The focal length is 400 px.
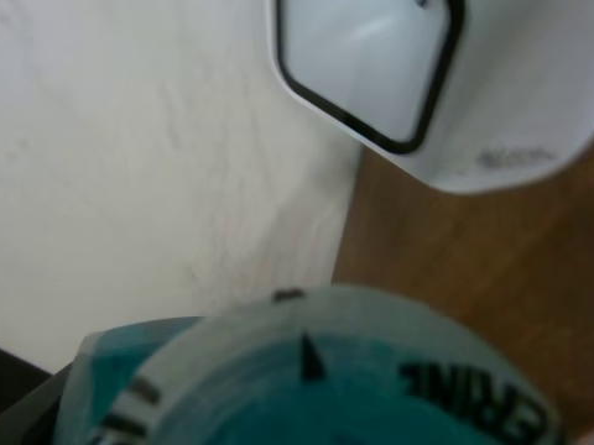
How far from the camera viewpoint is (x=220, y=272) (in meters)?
0.433

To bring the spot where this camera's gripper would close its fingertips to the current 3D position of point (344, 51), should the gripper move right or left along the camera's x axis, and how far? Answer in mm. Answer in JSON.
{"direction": "right", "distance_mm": 26}

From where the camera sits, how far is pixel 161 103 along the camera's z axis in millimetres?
234

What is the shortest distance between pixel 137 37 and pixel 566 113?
0.189 metres

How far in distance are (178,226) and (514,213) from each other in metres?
0.246

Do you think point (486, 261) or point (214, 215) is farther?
point (214, 215)

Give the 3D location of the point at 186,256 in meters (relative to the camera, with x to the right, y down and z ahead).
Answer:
(-0.107, 0.033, 0.379)

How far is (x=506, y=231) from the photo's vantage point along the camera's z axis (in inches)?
8.86

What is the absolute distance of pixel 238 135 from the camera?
0.282 m

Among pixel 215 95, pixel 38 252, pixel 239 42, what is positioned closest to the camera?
pixel 239 42

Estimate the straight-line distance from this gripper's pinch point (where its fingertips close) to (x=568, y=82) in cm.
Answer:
12.5

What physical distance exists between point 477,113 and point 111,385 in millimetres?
130

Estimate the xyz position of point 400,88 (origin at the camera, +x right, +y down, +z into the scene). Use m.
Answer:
(0.038, -0.050, 0.152)

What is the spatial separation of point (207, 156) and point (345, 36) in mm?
155

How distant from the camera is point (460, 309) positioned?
11.45 inches

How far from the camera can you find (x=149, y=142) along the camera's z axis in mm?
252

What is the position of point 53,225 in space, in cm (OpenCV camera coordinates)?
(-17.3, 0.2, 27.2)

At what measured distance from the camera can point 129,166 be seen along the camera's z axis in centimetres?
26.1

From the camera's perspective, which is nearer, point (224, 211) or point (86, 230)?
point (86, 230)

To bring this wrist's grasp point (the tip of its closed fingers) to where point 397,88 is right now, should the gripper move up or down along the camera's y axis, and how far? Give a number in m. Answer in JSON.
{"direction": "up", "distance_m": 0.085}

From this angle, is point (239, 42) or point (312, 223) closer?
point (239, 42)

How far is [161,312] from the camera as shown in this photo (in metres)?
0.446

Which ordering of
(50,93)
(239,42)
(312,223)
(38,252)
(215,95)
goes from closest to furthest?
(50,93)
(239,42)
(215,95)
(38,252)
(312,223)

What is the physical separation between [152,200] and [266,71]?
0.129m

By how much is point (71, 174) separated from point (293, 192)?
18.8cm

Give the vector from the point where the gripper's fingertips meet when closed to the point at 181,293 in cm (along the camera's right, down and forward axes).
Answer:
(-11.9, 4.3, 33.6)

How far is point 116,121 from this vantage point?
22.9 cm
